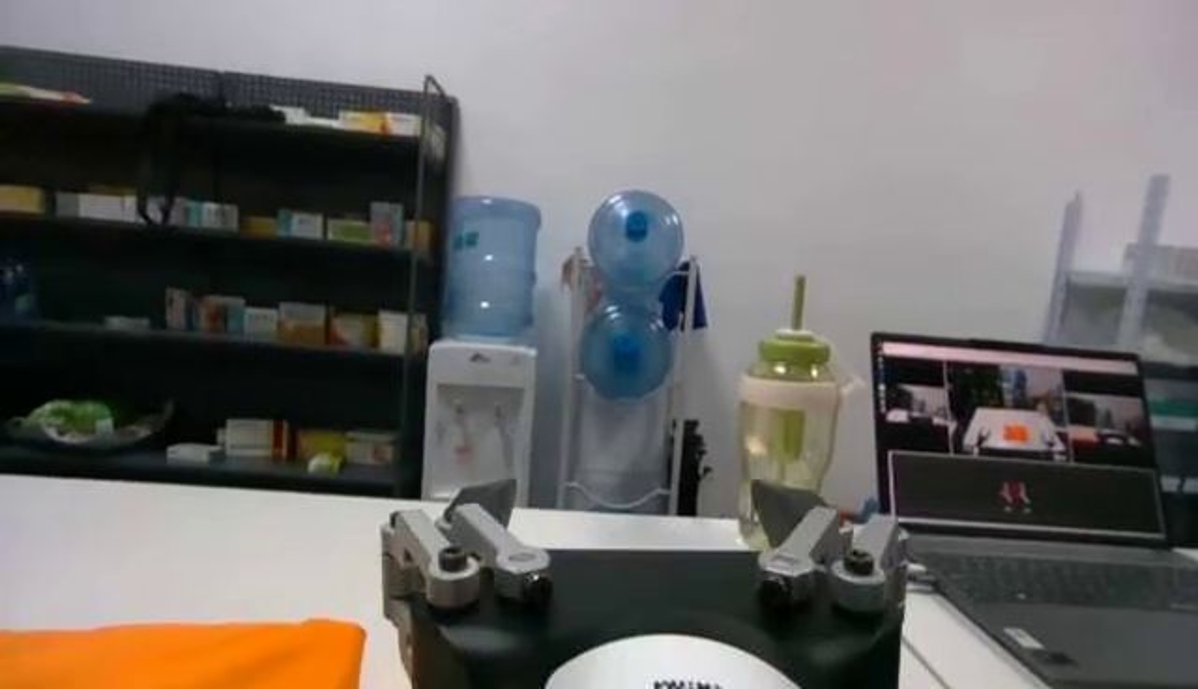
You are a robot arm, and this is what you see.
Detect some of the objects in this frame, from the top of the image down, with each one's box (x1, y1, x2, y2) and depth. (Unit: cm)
1. small box: [0, 185, 45, 213]; 177.9 cm
2. blue water jug: [588, 191, 683, 301]; 164.5 cm
3. blue water jug: [442, 197, 541, 341]; 174.4 cm
4. small box: [369, 202, 404, 245]; 188.8 cm
5. small box: [277, 210, 324, 240]; 188.8 cm
6. small box: [243, 215, 277, 236]; 190.8 cm
7. small box: [326, 219, 373, 243]; 189.6 cm
8. small box: [404, 221, 432, 253]; 176.5 cm
9. small box: [165, 288, 198, 331]; 194.6 cm
10. small box: [198, 296, 245, 333]; 194.7 cm
11. small box: [279, 301, 328, 344]; 193.1 cm
12. blue water jug: [580, 303, 672, 399]; 165.2 cm
13. small box: [243, 307, 279, 339]; 192.8 cm
14. small box: [378, 311, 408, 354]; 183.0 cm
15. small box: [328, 315, 376, 348]; 194.8 cm
16. laptop: [872, 333, 1198, 687]; 72.2 cm
17. white water dispenser: [421, 339, 535, 506]; 171.9 cm
18. small box: [344, 431, 395, 466]; 195.7 cm
19. black shelf: [0, 446, 395, 498]; 175.3 cm

